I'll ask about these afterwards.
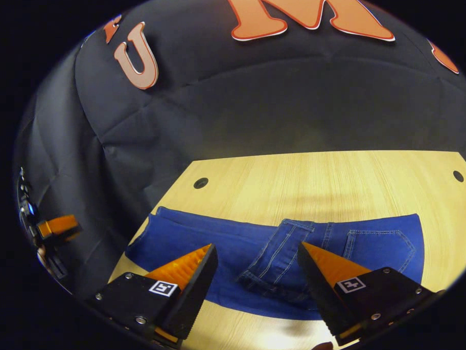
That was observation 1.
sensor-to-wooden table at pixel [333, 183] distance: 35.2 cm
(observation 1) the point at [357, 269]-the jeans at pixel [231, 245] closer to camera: The point at [357, 269]
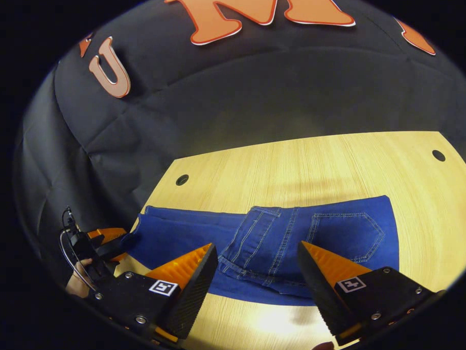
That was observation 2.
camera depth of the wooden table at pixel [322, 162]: 38.2 cm
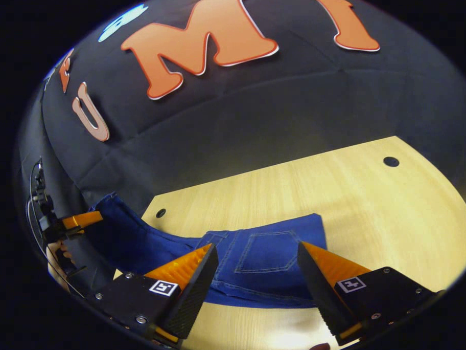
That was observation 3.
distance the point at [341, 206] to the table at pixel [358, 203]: 4.4 cm
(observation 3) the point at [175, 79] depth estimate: 35.3 cm
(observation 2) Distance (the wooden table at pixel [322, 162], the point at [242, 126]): 26.6 cm
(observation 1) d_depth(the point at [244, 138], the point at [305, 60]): 27.2 cm
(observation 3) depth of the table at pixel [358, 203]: 27.7 cm
